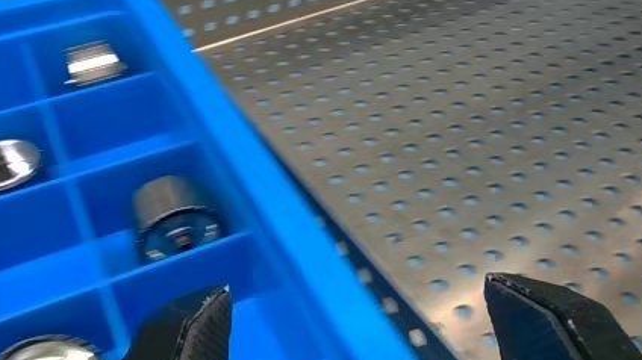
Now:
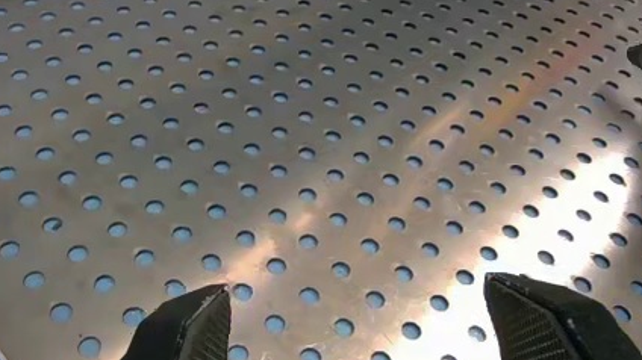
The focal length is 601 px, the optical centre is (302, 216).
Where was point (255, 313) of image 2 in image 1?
hidden
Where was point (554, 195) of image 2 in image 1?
out of view
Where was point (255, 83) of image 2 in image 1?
[535, 143]
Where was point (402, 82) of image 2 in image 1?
out of view
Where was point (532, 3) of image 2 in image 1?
out of view
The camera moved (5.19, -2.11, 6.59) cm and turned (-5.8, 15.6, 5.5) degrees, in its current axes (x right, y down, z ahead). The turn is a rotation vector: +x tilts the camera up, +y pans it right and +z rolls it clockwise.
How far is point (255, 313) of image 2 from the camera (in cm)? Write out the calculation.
Same point in image 1: hidden, so can't triangulate
Depth by eye: about 20.3 cm
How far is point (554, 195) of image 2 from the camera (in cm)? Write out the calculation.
Same point in image 1: out of view, so can't triangulate
Depth by eye: about 26.1 cm
